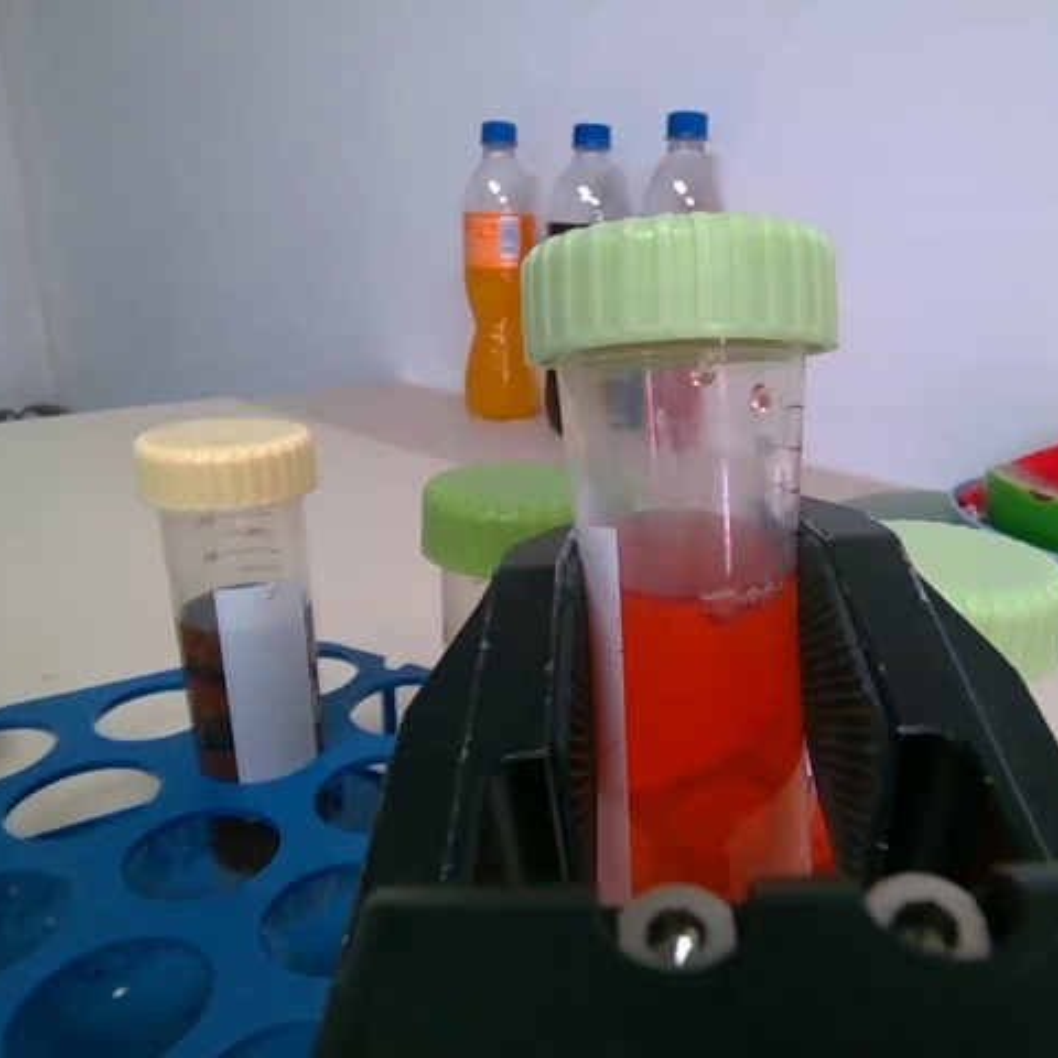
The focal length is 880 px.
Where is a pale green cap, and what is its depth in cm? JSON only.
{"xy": [715, 276], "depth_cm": 7.6}
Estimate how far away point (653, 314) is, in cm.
7.6
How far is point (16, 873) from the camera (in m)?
0.15
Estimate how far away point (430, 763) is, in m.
0.07
